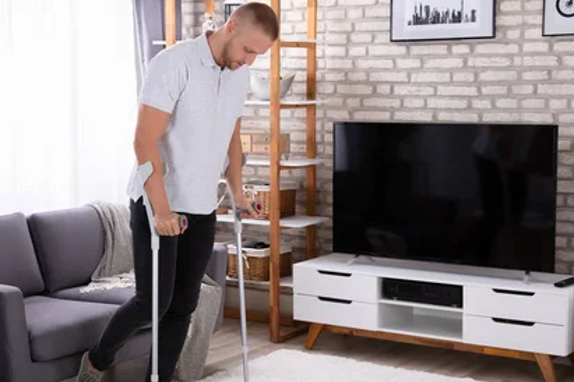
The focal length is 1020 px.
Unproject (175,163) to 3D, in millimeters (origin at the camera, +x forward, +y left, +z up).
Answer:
(3494, 383, 93)

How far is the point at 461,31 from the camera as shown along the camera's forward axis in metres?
5.22

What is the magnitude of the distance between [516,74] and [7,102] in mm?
2546

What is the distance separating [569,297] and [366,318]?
1014mm

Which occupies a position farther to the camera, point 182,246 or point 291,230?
point 291,230

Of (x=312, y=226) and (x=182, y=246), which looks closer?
(x=182, y=246)

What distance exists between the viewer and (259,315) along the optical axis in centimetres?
583

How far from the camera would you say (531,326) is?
463cm

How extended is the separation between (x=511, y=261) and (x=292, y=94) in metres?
1.68

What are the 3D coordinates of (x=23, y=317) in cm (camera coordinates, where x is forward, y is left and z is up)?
(380, 99, -47)

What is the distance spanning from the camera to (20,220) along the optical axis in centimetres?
462

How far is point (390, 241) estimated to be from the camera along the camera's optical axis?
17.1ft

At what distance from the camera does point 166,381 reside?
12.3 feet

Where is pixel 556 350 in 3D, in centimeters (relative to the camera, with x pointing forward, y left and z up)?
(456, -119, -71)

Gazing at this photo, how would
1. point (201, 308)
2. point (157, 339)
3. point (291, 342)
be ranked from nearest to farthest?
point (157, 339)
point (201, 308)
point (291, 342)

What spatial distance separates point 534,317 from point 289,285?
4.70ft

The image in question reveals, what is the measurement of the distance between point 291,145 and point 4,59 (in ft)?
5.55

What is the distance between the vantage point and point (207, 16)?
5819mm

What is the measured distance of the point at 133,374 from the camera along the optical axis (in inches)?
182

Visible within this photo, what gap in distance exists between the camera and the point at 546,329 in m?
4.58

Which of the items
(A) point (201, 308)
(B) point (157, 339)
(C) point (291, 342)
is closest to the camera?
(B) point (157, 339)

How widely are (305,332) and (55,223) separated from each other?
1.60 metres

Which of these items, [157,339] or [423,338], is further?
[423,338]
